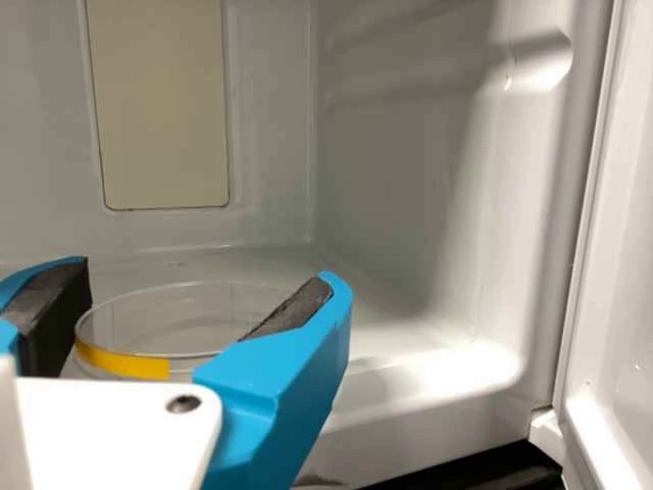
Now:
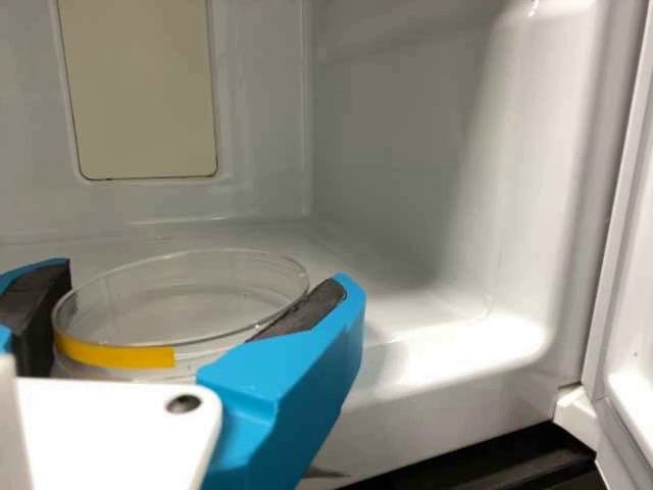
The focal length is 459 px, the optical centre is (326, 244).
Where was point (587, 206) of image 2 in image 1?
[553, 254]
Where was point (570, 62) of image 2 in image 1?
[537, 133]
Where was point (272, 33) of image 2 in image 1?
[282, 78]
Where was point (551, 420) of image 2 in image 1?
[526, 439]
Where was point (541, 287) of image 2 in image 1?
[516, 321]
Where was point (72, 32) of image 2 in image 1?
[101, 77]
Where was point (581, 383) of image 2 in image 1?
[552, 406]
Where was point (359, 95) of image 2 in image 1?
[361, 138]
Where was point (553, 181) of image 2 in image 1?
[524, 231]
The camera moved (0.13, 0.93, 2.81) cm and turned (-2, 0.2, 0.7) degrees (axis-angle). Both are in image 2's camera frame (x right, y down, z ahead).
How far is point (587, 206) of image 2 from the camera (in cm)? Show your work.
In image 1: (553, 254)
Lens distortion: small
With the camera's turn undone = (553, 254) rotated by (2, -0.2, -0.7) degrees = (551, 235)
Parallax in x = 551 - 587 = -36 px
Pixels from centre = 551 - 326 = 225 px
Depth = (focal length * move right - pixels from centre * move ahead) / parallax = (459 * 0.13 - 225 * 2.81) / (-36) = (59.67 - 632.25) / (-36) = -572.58 / (-36) = 15.9 cm
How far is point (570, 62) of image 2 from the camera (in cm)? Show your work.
In image 1: (537, 133)
Lens distortion: small
With the camera's turn undone = (537, 133) rotated by (2, -0.2, -0.7) degrees = (536, 113)
Parallax in y = 113 - 62 = 51 px
Pixels from centre = 113 - 244 = -131 px
Depth = (focal length * move down - pixels from centre * move ahead) / parallax = (459 * 0.93 - (-131) * 2.81) / 51 = (426.87 - (-368.11)) / 51 = 794.98 / 51 = 15.6 cm
